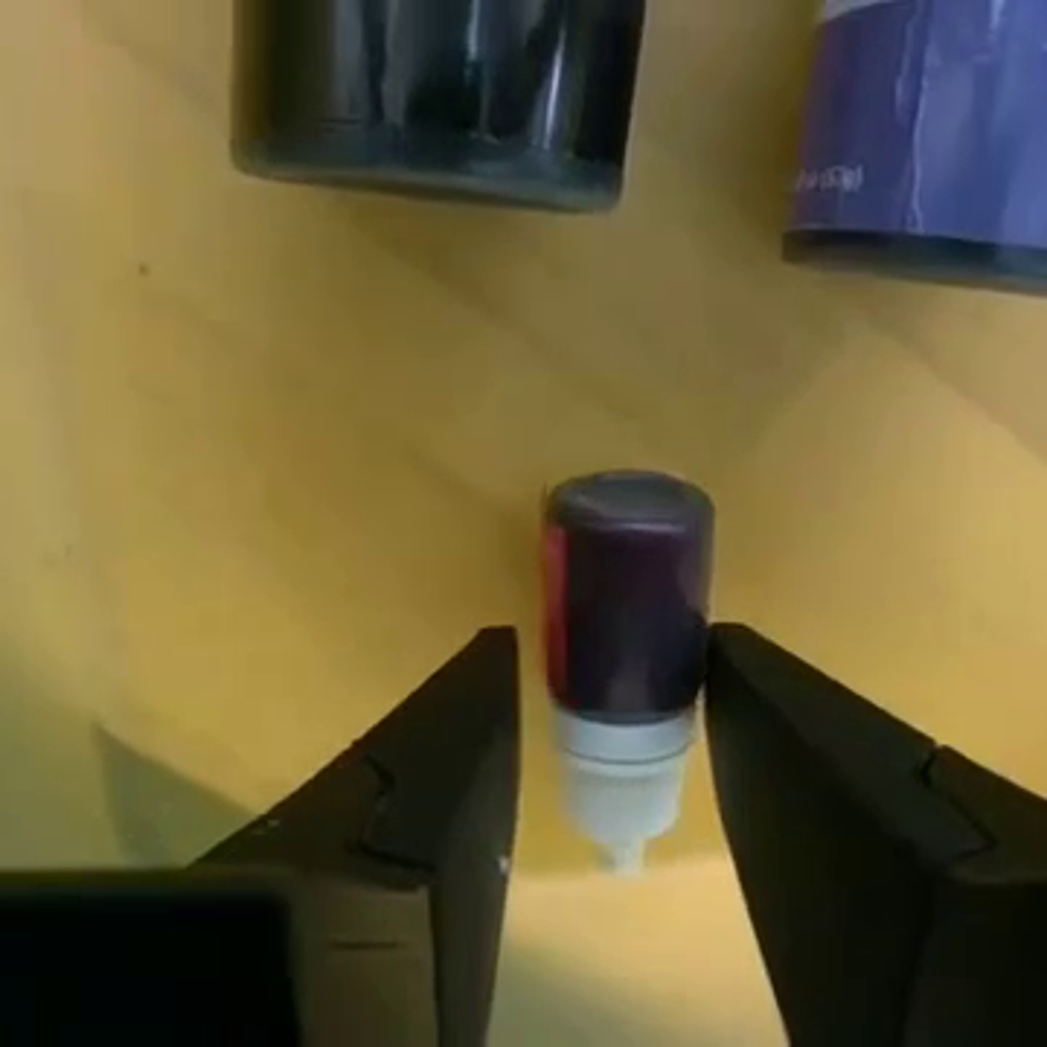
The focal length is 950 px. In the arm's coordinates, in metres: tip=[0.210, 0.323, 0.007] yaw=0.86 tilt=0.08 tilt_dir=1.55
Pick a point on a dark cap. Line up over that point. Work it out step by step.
Dark cap: at (626, 594)
Going straight down, the gripper lands at: (637, 687)
Error right in the picture: about -0.002 m
Error up in the picture: about 0.013 m
Picture right, in the arm's axes = (cos(yaw), sin(yaw)) = (cos(0.86), sin(0.86)) = (0.652, 0.758)
Picture up, in the arm's axes = (-sin(yaw), cos(yaw)) = (-0.758, 0.652)
Move = error right * picture right + error up * picture up = -0.002 * (0.652, 0.758) + 0.013 * (-0.758, 0.652) = (-0.011, 0.007) m
Target = tip + move = (0.210, 0.323) + (-0.011, 0.007) = (0.199, 0.330) m
Length of the move = sqrt((-0.011)^2 + 0.007^2) = 0.013 m
Lined up before the move (within 0.02 m)? 0.013 < 0.02, so yes
